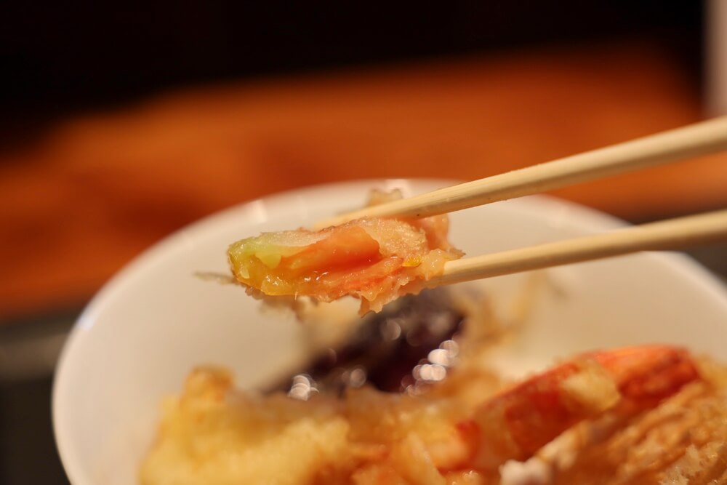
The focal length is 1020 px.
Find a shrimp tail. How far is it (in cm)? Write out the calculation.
Location: (573, 400)
Edges: (464, 439), (687, 354)
Size in the image = sqrt((687 - 464)**2 + (439 - 354)**2) = 239 px
Physical size ~ 4.5 cm
Depth = focal length * physical size / size in the image = 1020 * 4.5 / 239 = 19.2 cm
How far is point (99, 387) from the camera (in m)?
0.213
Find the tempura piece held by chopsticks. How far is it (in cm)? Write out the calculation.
Location: (345, 258)
Edges: (232, 269), (461, 251)
Size in the image = sqrt((461 - 232)**2 + (269 - 251)**2) = 230 px
Physical size ~ 3.9 cm
Depth = focal length * physical size / size in the image = 1020 * 3.9 / 230 = 17.3 cm
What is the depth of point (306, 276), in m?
0.172
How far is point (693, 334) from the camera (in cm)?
22.9
